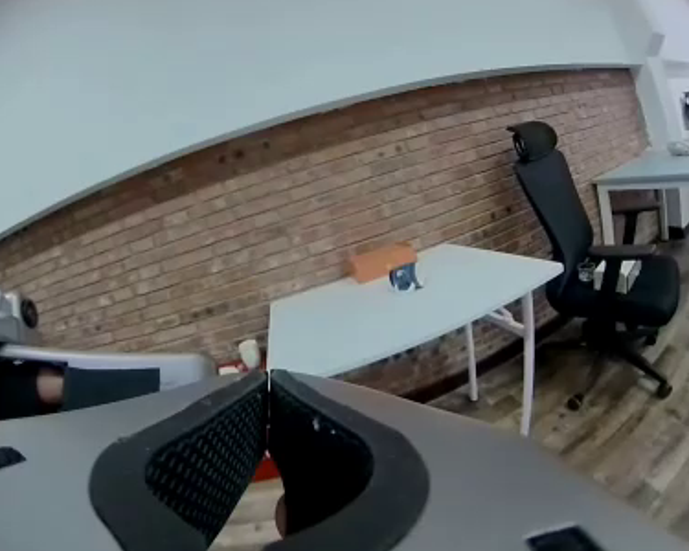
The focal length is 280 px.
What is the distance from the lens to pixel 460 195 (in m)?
1.236

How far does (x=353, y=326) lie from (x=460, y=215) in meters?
0.808

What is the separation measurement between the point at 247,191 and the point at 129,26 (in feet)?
2.872

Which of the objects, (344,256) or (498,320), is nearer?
(498,320)

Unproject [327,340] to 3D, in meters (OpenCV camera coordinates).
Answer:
(-0.038, 0.164, 0.704)

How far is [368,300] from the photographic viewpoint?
89.0 cm

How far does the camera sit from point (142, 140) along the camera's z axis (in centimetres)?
75.0

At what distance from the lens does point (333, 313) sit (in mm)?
858

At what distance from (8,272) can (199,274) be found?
43.89 inches

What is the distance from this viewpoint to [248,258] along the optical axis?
1.063 meters

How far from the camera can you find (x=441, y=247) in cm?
119.5

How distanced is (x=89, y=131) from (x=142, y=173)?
0.282m

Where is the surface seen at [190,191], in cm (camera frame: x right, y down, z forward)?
(-60.5, -33.1, 95.6)

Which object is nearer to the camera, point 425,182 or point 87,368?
point 87,368

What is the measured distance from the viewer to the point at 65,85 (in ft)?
1.930

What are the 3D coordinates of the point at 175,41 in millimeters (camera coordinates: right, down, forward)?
(-585, -887, 692)

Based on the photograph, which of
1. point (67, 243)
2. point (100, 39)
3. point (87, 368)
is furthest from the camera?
point (67, 243)

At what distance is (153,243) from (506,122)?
174.9cm

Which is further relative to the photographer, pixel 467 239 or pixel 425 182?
pixel 467 239

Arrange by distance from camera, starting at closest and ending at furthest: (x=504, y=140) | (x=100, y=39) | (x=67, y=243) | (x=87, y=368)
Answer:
(x=87, y=368) < (x=100, y=39) < (x=67, y=243) < (x=504, y=140)

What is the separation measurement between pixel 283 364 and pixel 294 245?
22.58 inches

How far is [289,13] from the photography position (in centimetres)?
78.6

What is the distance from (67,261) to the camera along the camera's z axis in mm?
860
